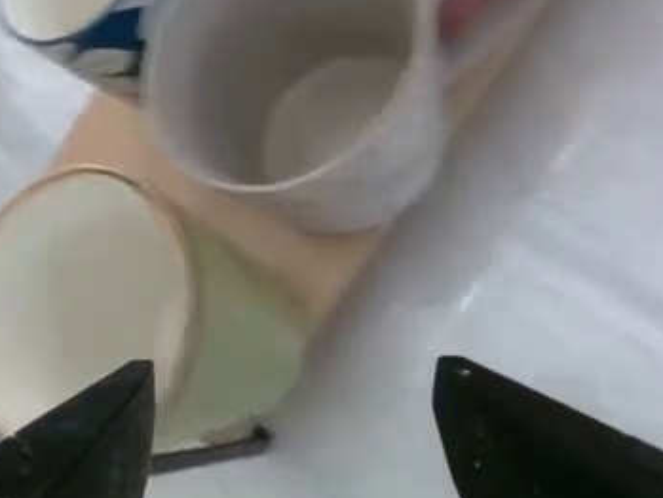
(1) Estimate the distance that separates the grey mug at column 276, row 73 and the spot at column 82, row 257. (Unit: inches)
Solution: 5.5 inches
(2) What's the camera's distance to the grey mug at column 276, row 73 in inches?
Solution: 11.1 inches
(3) Is the spot at column 177, row 12 nearer the camera than the spot at column 639, row 325, or is it the reverse?
Solution: The spot at column 177, row 12
(4) Please report the distance between the lens and the spot at column 492, row 234. (Unit: inches)
Solution: 12.1 inches
(5) Estimate the distance between the camera and the spot at column 375, row 297. (Unit: inches)
Solution: 12.5 inches
